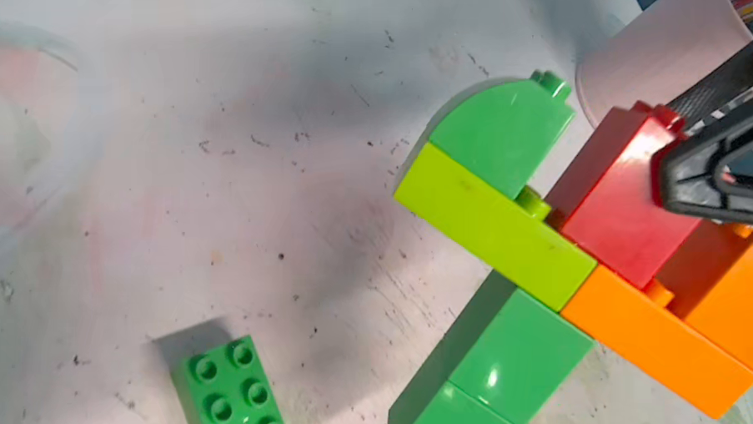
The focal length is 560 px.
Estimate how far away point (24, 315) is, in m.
0.216
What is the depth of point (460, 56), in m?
0.398
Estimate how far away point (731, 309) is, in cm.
17.4
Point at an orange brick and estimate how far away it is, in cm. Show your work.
Position in the image: (624, 317)
Edges: (584, 283), (744, 391)
Size in the image = √((744 − 584)² + (391 − 283)²) = 193 px
Physical size ≈ 6.4 cm
Distance = focal length × physical size / size in the image = 560 × 6.4 / 193 = 18.6 cm
